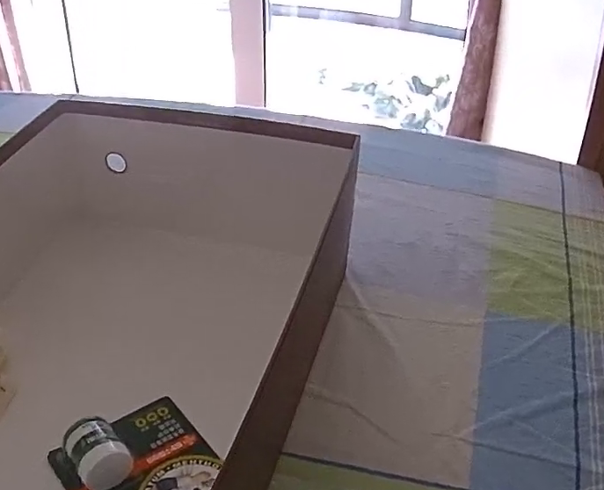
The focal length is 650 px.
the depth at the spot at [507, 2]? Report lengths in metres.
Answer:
About 1.26 m
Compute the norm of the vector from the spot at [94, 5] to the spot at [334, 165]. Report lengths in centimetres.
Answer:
About 175 cm
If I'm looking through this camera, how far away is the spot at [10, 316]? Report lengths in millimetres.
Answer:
About 454 mm
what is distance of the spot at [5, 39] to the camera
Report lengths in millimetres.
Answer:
About 1569 mm
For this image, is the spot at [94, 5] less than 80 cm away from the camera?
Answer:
No
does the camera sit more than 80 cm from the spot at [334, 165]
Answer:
No
